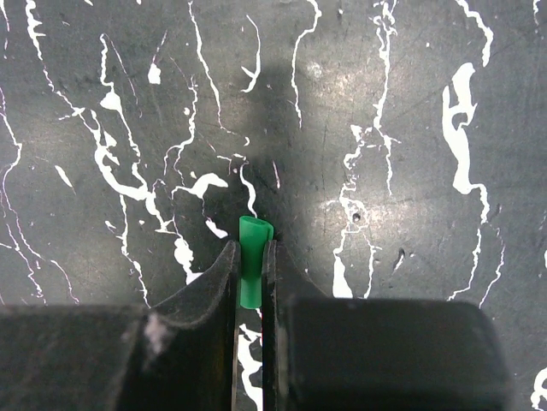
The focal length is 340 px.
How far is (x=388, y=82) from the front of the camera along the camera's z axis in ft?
0.433

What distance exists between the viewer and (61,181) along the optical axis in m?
0.144

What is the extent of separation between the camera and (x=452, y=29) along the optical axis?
0.414 ft

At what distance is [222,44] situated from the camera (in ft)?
0.421

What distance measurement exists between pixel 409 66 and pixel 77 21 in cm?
12.9

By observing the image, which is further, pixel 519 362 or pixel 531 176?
pixel 519 362

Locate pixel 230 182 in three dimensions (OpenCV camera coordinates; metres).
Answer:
(-0.019, -0.011, 0.144)

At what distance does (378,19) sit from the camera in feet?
0.412

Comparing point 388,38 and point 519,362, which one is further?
point 519,362

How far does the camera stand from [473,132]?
13.7cm

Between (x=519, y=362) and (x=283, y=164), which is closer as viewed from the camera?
(x=283, y=164)

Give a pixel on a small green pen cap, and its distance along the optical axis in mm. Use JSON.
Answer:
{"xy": [254, 244], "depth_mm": 143}

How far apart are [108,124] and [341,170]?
99 millimetres

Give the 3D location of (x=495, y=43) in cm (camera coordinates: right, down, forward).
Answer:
(8.5, -6.3, 12.8)

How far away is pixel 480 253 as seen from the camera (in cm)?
15.3

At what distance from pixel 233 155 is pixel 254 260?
1.80 inches

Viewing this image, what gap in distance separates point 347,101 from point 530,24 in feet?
0.239

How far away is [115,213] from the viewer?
148 millimetres
